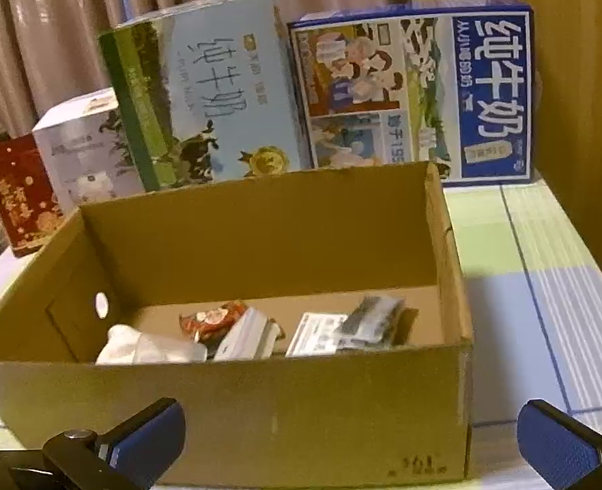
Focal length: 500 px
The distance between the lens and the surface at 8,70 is 141.1 cm.
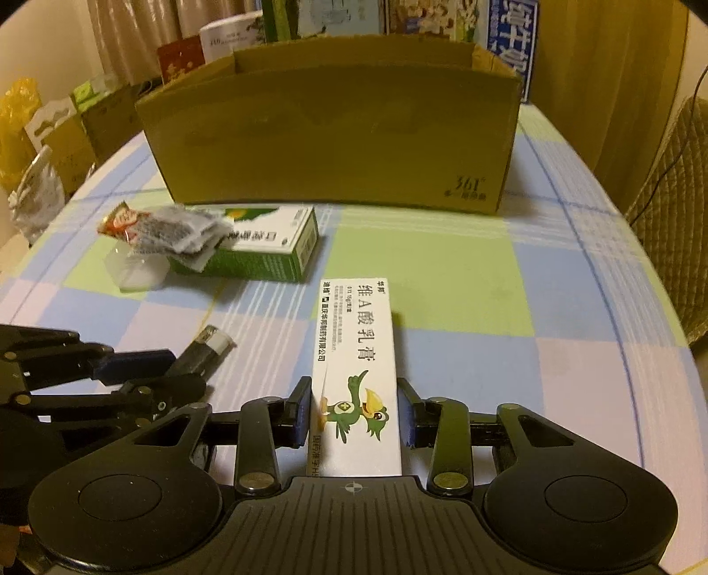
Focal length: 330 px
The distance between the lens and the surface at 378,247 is 25.2 cm.
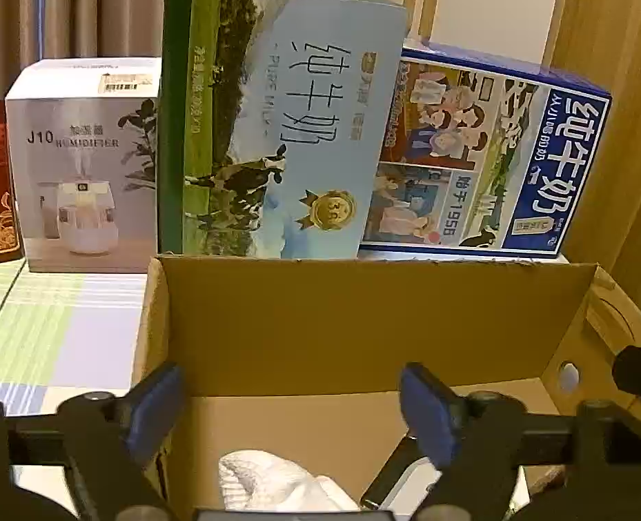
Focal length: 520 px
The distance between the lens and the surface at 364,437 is 36.3 cm.
